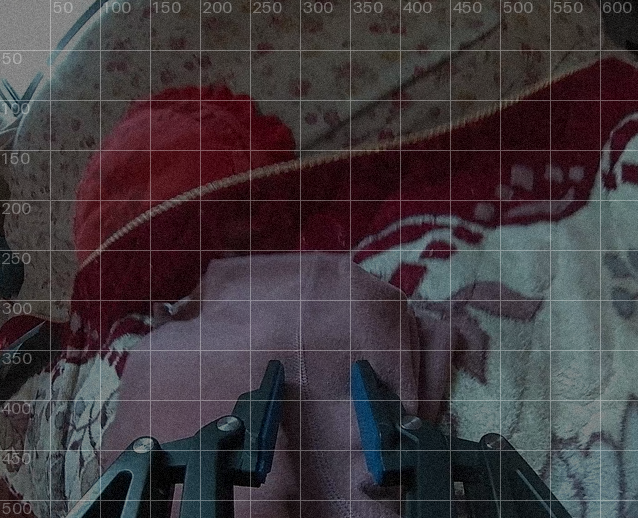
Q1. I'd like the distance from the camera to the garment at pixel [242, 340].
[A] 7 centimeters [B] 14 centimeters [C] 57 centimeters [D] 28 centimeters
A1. B

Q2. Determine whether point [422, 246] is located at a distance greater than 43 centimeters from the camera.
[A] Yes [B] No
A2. B

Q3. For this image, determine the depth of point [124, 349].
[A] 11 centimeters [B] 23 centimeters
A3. B

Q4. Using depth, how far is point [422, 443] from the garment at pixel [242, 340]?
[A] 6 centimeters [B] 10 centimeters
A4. B

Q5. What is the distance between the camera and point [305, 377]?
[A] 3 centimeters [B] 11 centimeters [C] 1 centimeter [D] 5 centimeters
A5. B

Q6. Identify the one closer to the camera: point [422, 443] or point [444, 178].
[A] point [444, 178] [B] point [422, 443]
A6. B

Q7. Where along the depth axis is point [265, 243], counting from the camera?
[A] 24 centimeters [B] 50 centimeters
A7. A

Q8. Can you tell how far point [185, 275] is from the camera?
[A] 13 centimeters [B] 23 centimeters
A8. B

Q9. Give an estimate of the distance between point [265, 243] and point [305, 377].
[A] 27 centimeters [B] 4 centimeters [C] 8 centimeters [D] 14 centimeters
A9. D

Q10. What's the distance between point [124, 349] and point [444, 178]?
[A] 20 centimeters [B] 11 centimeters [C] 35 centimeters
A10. C

